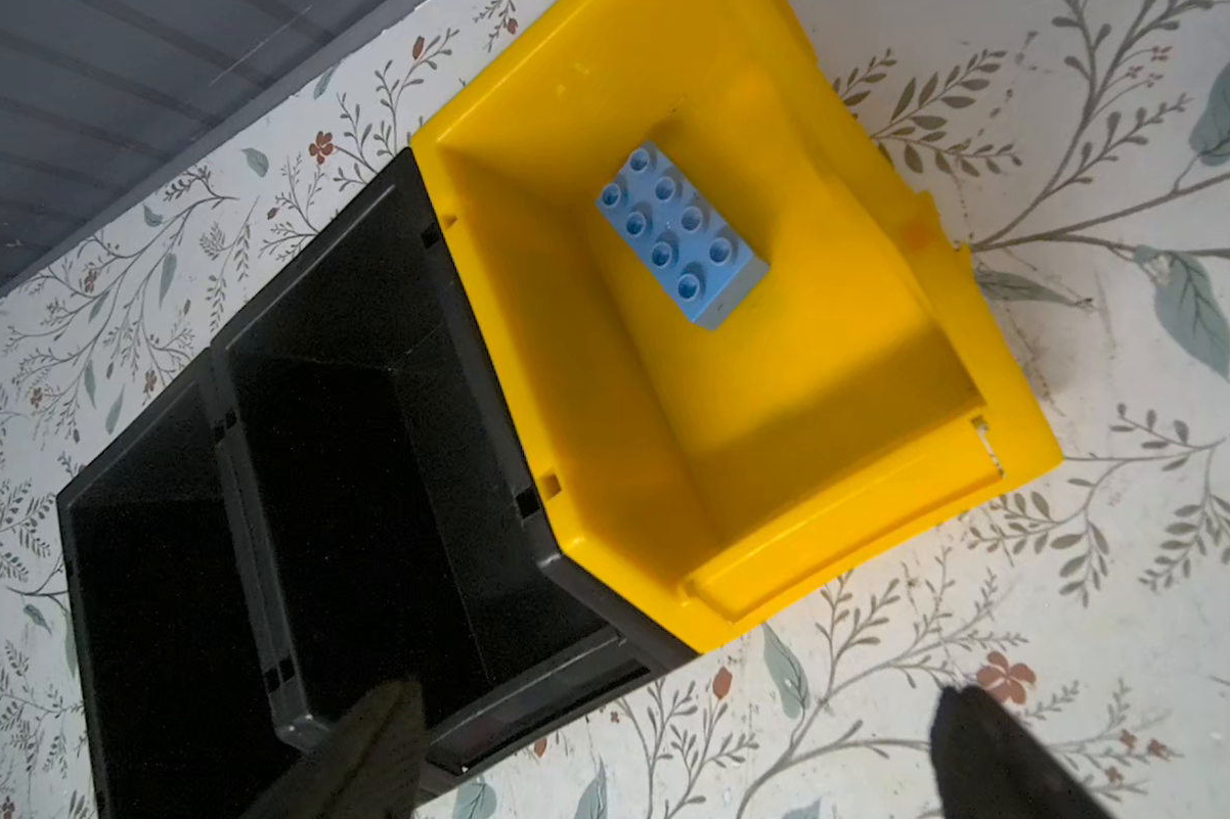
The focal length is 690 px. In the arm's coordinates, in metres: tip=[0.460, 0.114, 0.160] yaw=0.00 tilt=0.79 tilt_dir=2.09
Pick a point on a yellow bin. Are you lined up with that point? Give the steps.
Yellow bin: pixel (746, 454)
Where the gripper would land if it went straight down: (890, 590)
Offset right in the image ≈ -0.047 m
Offset up in the image ≈ 0.041 m
Image right, in the arm's axes = (cos(yaw), sin(yaw)) = (cos(0.00), sin(0.00)) = (1.000, 0.000)
Image up, in the arm's axes = (-sin(yaw), cos(yaw)) = (0.000, 1.000)
Move = offset right × image right + offset up × image up = -0.047 × (1.000, 0.000) + 0.041 × (0.000, 1.000) = (-0.047, 0.041) m
Goal = tip + move = (0.460, 0.114) + (-0.047, 0.041) = (0.413, 0.155) m
Length of the move = √((-0.047)² + 0.041²) = 0.062 m
Lined up (within 0.02 m)? 0.062 ≥ 0.02, so no
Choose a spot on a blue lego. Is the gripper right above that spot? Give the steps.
Blue lego: pixel (691, 249)
Where the gripper would land if it went straight down: (890, 590)
Offset right in the image ≈ -0.058 m
Offset up in the image ≈ 0.107 m
Image right, in the arm's axes = (cos(yaw), sin(yaw)) = (cos(0.00), sin(0.00)) = (1.000, 0.000)
Image up, in the arm's axes = (-sin(yaw), cos(yaw)) = (0.000, 1.000)
Move = offset right × image right + offset up × image up = -0.058 × (1.000, 0.000) + 0.107 × (0.000, 1.000) = (-0.058, 0.107) m
Goal = tip + move = (0.460, 0.114) + (-0.058, 0.107) = (0.402, 0.221) m
Length of the move = √((-0.058)² + 0.107²) = 0.122 m
Lined up (within 0.02 m)? 0.122 ≥ 0.02, so no
